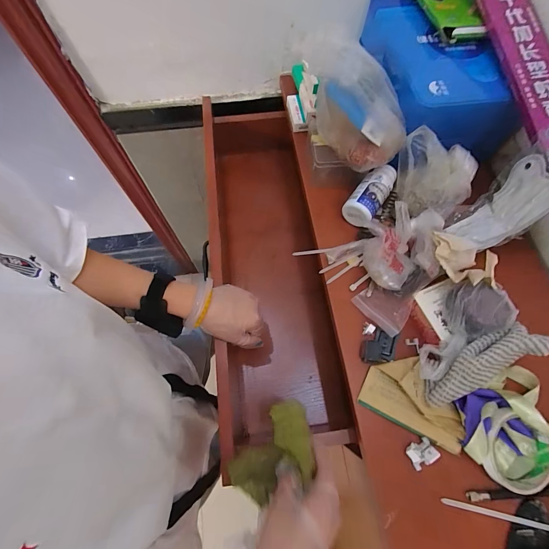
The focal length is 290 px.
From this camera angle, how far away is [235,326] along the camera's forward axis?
41.4 centimetres

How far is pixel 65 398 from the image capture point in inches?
8.46

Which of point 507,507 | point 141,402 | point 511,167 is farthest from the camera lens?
point 511,167

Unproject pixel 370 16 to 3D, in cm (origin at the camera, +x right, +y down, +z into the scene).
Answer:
(16.5, -44.5, 50.0)

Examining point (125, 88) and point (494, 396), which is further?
point (125, 88)

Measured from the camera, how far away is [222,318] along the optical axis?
41.1 cm

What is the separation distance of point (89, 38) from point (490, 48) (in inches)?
26.52

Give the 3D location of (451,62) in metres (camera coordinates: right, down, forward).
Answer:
(0.281, -0.336, 0.460)

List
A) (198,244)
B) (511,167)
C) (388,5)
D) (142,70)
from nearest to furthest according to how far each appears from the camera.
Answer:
1. (511,167)
2. (388,5)
3. (142,70)
4. (198,244)

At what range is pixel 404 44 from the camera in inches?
19.08

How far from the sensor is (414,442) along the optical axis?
1.201ft

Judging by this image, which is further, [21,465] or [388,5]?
[388,5]

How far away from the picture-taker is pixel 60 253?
324 millimetres

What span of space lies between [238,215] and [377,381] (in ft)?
1.520

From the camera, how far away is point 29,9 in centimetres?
46.0

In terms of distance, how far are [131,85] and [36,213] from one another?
1.531 feet

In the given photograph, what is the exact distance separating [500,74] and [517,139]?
118 millimetres

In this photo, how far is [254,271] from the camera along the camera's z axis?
639mm

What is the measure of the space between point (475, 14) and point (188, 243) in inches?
41.54

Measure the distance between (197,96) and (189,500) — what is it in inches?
30.17

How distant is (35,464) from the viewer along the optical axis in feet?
0.601

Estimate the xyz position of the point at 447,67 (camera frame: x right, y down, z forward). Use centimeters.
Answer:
(27.7, -33.0, 46.4)

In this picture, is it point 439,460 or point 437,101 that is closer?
point 439,460
